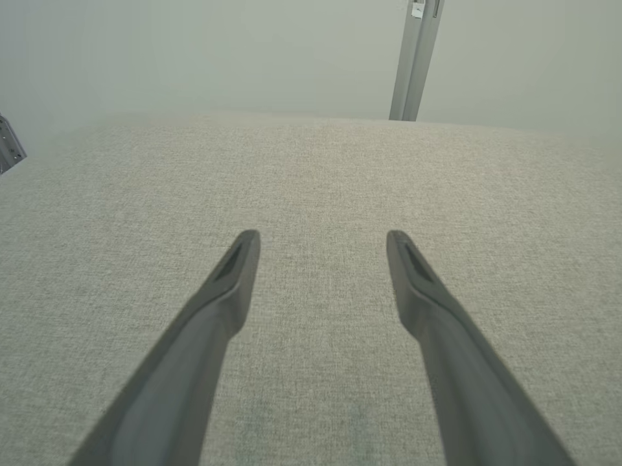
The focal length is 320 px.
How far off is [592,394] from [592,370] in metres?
0.014

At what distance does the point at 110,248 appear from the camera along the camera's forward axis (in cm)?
22.6

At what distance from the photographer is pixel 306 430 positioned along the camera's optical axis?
152mm

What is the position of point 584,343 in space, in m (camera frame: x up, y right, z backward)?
(-0.065, 0.161, -0.180)

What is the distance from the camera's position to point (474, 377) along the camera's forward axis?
0.061m

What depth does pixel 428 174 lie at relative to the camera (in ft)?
0.997

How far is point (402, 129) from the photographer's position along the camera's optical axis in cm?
40.7

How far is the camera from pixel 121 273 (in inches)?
8.26

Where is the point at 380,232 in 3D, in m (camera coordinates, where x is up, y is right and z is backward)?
(0.001, 0.054, -0.242)

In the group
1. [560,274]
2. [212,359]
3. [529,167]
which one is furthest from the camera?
[529,167]

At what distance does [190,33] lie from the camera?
0.639 meters

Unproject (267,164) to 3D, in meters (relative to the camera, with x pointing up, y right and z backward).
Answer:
(0.069, -0.043, -0.314)

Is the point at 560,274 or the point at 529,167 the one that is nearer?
the point at 560,274

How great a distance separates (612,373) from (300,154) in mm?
291

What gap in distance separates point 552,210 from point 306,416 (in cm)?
26.2

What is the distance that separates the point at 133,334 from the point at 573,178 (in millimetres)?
403

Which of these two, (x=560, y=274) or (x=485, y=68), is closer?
(x=560, y=274)

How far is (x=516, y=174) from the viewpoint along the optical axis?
0.310 m

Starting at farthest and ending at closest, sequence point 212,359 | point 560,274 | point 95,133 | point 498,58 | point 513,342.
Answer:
point 498,58 → point 95,133 → point 560,274 → point 513,342 → point 212,359

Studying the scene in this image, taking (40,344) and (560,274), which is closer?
(40,344)

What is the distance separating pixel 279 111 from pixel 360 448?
2.365 feet

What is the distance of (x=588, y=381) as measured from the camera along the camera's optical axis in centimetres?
16.6

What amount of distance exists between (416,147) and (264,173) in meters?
0.180
